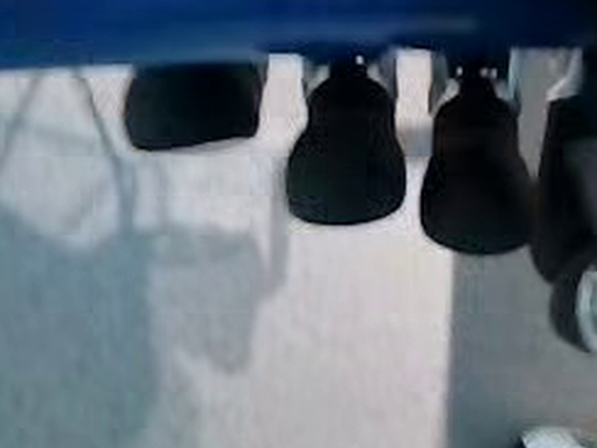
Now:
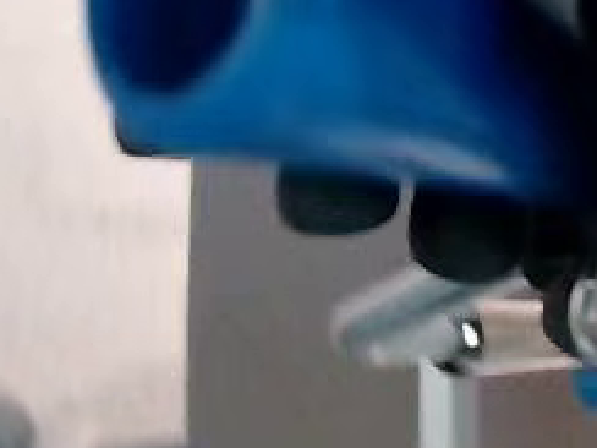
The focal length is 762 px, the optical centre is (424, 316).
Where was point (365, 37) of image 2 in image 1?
moved
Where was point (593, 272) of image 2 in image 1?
on the gripper
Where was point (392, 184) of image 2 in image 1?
on the gripper
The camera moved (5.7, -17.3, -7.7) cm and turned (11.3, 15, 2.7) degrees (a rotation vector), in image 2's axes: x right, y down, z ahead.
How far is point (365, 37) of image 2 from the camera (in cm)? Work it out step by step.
Same point in image 1: it moved, so can't triangulate
Estimated depth: about 6.5 cm
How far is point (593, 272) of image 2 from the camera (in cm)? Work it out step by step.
Same point in image 1: it moves with the camera, so can't triangulate
Estimated depth: about 9.0 cm
